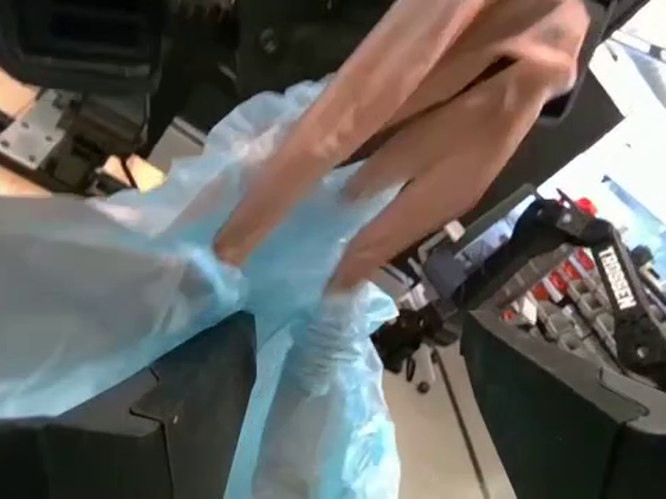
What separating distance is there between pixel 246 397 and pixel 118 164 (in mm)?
635

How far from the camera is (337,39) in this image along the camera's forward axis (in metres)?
0.117

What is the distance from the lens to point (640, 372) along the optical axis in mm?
496

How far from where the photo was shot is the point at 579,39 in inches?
2.47

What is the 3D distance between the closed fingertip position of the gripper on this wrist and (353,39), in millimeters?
75

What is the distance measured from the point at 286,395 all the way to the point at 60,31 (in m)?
0.112

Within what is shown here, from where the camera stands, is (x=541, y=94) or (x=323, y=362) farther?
(x=323, y=362)

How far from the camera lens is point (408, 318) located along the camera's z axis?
760 mm

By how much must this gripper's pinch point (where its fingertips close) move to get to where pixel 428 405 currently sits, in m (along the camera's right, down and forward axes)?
(0.448, 0.731, 2.051)

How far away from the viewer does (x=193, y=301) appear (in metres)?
0.091

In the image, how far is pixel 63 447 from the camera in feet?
0.123

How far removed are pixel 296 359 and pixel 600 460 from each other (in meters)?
0.059

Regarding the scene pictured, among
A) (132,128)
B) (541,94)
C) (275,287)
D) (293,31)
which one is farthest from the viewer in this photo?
(132,128)

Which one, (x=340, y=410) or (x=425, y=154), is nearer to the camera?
(x=425, y=154)

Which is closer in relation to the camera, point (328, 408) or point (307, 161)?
point (307, 161)

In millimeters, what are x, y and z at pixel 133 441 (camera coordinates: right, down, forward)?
(-23, 22, 50)

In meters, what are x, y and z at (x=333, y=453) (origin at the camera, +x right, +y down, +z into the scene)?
(0.000, 0.046, 0.101)

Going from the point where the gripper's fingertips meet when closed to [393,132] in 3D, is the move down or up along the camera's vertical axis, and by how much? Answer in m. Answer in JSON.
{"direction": "up", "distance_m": 0.041}

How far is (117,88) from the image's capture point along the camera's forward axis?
126mm

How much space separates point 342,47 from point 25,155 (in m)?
0.556

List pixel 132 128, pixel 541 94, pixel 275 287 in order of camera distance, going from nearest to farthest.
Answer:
1. pixel 541 94
2. pixel 275 287
3. pixel 132 128

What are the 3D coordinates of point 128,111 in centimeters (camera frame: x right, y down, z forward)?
(-23.0, -15.5, 49.6)

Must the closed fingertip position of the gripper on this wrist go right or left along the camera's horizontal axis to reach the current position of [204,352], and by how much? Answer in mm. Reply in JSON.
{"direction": "left", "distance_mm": 30}

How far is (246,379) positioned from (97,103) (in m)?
0.500

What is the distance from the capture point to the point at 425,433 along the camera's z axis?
1974 mm

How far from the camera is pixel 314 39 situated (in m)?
0.117
